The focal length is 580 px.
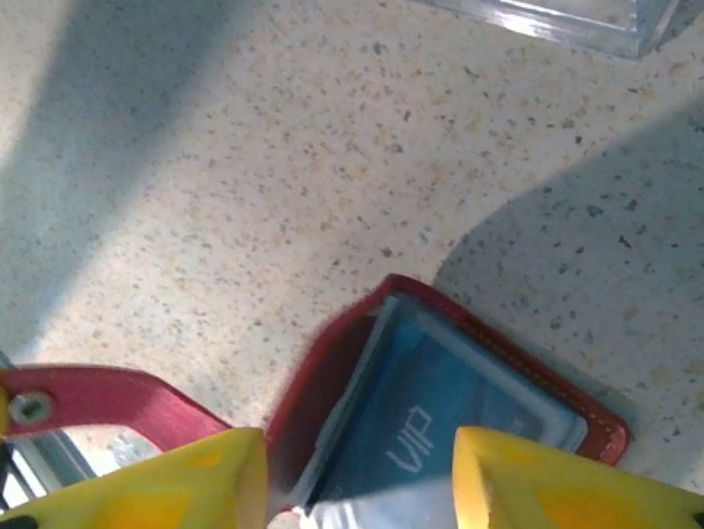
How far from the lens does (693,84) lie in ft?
0.48

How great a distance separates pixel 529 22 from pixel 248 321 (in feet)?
0.52

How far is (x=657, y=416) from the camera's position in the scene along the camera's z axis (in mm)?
153

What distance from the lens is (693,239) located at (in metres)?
0.15

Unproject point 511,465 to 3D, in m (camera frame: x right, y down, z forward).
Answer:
(0.021, 0.026, 0.076)

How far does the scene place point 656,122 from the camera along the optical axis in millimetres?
152

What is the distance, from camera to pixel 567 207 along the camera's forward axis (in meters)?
0.17

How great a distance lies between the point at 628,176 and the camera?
15.6cm

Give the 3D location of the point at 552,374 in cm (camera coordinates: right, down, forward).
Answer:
(5.9, 3.2, 16.8)

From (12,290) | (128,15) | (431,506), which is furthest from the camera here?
(12,290)

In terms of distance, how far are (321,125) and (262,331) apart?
0.289 feet

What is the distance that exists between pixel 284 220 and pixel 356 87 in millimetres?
60

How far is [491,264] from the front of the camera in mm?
181

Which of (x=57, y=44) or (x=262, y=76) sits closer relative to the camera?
(x=262, y=76)

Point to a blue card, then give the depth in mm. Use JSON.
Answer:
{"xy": [414, 416], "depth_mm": 177}

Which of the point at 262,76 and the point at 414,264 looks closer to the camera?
the point at 414,264

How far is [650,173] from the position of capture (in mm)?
153

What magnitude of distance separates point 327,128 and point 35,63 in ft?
0.85
